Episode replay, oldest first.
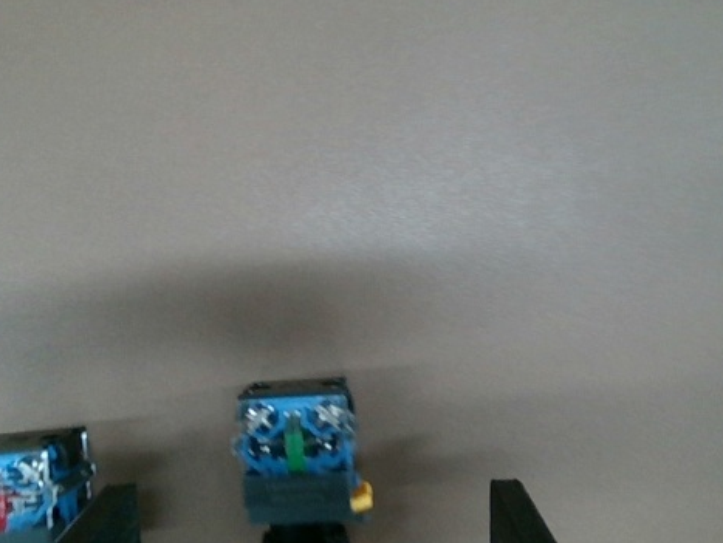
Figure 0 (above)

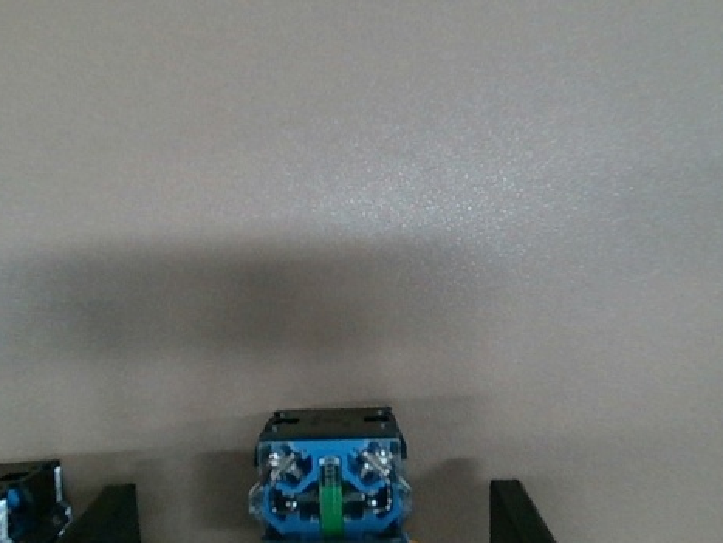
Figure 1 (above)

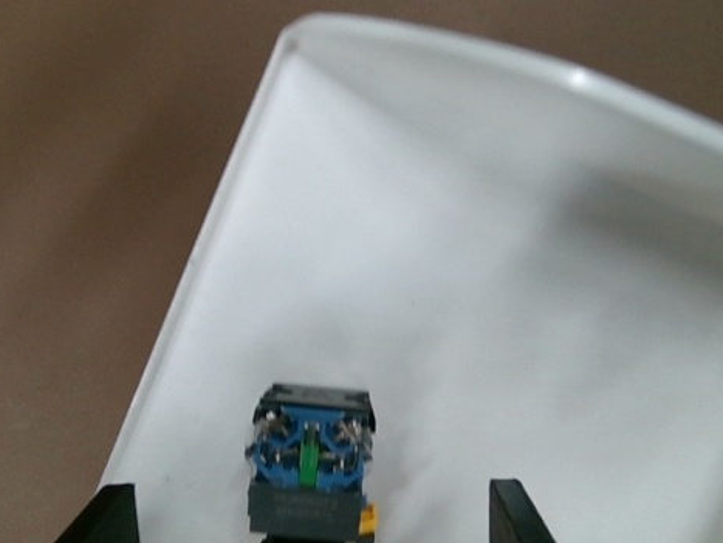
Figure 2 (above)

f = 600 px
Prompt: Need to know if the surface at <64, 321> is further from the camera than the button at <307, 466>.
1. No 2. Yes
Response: 2

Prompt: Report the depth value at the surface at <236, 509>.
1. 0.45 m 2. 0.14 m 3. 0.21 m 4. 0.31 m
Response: 3

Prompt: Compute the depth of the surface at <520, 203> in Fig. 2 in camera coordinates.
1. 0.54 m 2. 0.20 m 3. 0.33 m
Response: 2

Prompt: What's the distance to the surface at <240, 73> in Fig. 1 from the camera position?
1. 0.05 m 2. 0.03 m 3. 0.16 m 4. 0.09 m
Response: 3

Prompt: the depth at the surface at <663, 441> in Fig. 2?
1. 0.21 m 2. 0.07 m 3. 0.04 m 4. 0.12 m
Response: 1

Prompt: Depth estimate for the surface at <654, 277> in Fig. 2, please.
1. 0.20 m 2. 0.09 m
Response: 1

